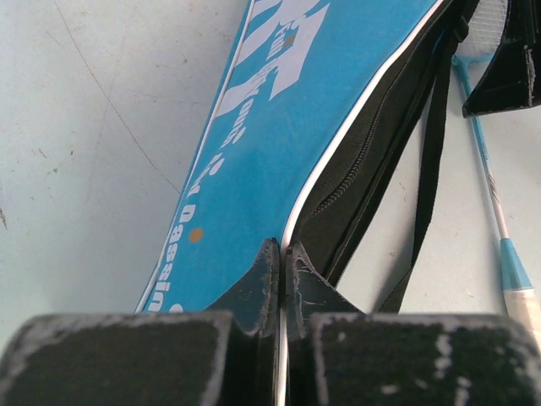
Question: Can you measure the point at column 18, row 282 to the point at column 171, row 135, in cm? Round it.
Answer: 16 centimetres

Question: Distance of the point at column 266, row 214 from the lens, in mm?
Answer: 148 millimetres

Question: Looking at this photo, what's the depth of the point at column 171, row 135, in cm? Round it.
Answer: 33 centimetres

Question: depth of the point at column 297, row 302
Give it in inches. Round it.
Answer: 3 inches

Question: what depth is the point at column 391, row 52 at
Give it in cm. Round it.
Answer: 16 centimetres

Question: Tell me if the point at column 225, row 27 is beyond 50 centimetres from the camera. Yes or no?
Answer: no

